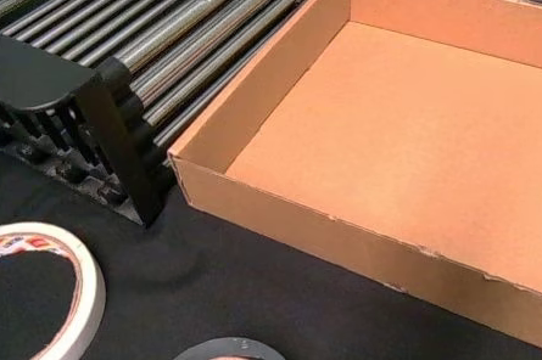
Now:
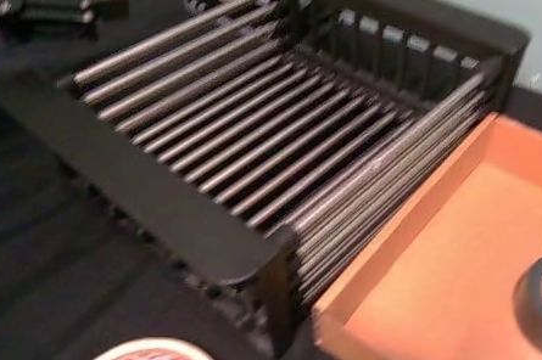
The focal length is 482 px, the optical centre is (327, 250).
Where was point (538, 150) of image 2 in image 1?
out of view
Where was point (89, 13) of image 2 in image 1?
out of view
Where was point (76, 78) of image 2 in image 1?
out of view
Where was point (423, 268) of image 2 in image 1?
[293, 121]
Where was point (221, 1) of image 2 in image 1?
out of view
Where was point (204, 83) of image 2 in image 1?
out of view
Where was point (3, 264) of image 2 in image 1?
out of view
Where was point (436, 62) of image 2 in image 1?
out of view
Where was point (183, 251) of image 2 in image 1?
out of view
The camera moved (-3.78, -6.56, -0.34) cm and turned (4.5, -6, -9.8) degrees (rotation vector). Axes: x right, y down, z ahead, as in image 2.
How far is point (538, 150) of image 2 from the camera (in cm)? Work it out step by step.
Match in image 1: out of view, so can't triangulate
Estimated depth ≈ 32.7 cm
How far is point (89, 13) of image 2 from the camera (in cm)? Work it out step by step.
Match in image 1: out of view, so can't triangulate
Estimated depth ≈ 28.9 cm
